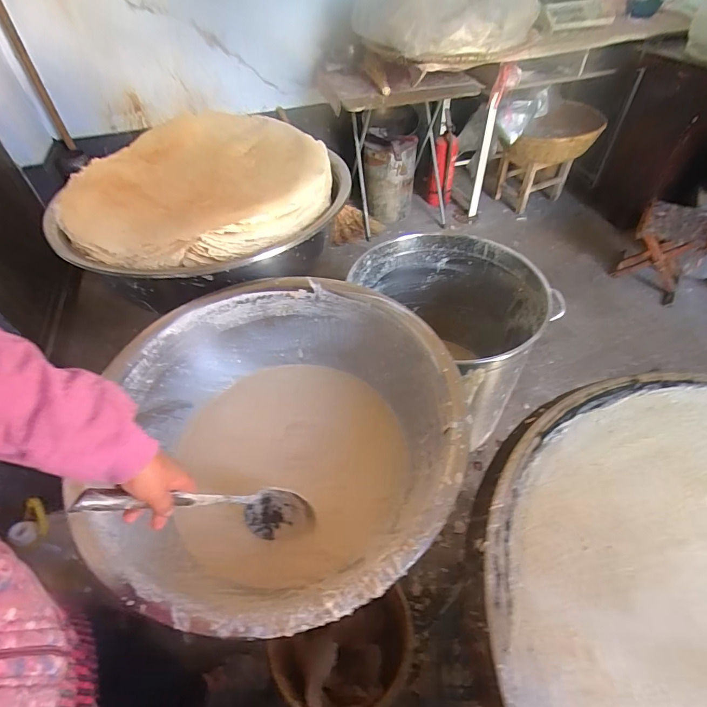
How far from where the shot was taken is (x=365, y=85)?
1758 mm

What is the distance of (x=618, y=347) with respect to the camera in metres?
1.57

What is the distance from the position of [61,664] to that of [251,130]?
1.10 meters

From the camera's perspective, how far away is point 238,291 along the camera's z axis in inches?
29.19

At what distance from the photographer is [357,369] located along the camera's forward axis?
80.4cm

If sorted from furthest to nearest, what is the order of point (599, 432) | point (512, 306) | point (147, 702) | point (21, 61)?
point (21, 61) → point (512, 306) → point (147, 702) → point (599, 432)

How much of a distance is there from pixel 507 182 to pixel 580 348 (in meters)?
1.22

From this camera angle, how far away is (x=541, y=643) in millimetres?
360

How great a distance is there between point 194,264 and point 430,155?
1873 mm

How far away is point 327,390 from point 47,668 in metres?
0.57

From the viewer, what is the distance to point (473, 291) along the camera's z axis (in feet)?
4.26

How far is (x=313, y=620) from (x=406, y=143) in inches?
78.04

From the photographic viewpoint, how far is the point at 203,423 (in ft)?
2.44

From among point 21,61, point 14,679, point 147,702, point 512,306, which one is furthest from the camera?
point 21,61

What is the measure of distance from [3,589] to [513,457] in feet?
1.59

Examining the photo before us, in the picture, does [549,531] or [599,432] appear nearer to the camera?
[549,531]

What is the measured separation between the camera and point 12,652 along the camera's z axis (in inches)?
9.80

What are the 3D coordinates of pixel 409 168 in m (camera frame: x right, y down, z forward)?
(0.298, -0.989, 2.109)

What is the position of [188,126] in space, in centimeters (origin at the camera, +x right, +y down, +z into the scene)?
(-45.1, -61.9, 107.9)

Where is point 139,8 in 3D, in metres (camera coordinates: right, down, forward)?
(-0.887, -1.431, 1.639)

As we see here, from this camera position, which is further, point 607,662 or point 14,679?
point 607,662

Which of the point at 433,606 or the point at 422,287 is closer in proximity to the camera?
the point at 433,606

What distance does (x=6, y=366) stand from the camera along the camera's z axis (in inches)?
12.20
